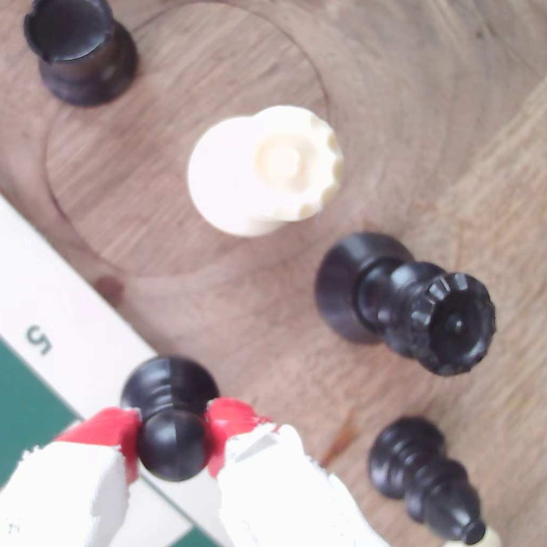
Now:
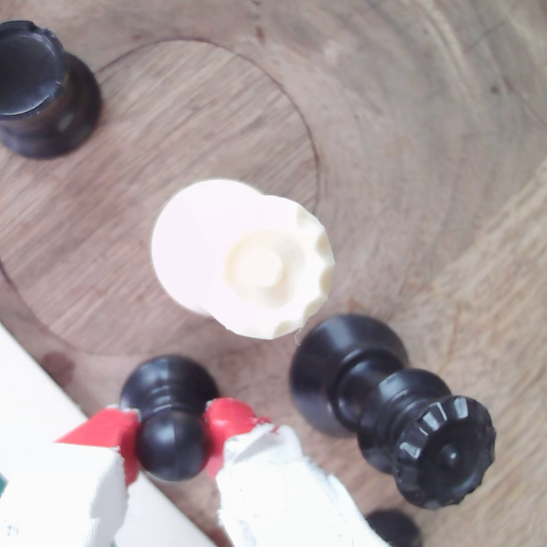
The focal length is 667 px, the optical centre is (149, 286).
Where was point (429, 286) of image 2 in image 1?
[433, 206]
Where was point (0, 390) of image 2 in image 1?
[58, 314]
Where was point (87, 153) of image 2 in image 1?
[128, 100]
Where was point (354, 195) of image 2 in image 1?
[361, 128]
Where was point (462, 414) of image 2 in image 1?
[463, 287]
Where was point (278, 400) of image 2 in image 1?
[307, 312]
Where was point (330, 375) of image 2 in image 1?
[350, 283]
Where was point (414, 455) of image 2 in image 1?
[424, 321]
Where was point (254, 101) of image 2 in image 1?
[269, 51]
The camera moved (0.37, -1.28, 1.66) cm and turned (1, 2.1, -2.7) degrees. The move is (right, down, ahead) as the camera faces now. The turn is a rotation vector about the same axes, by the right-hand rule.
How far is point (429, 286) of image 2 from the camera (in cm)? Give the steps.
Same point in image 1: (433, 206)
Lens distortion: too large to triangulate
Depth by eye ≈ 12.5 cm
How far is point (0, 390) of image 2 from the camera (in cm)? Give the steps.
Same point in image 1: (58, 314)
Lens distortion: small
Corrected for the turn = (58, 314) rotated by (-1, -2.1, 2.7) degrees = (31, 321)
Shift in y = 321 - 390 = -69 px
Pixels from centre = 321 - 286 = 35 px
Depth = (focal length * move down - pixels from centre * move ahead) / shift = (667 * (-1.28) - 35 * 1.66) / (-69) = (-853.76 - 58.1) / (-69) = -911.86 / (-69) = 13.2 cm
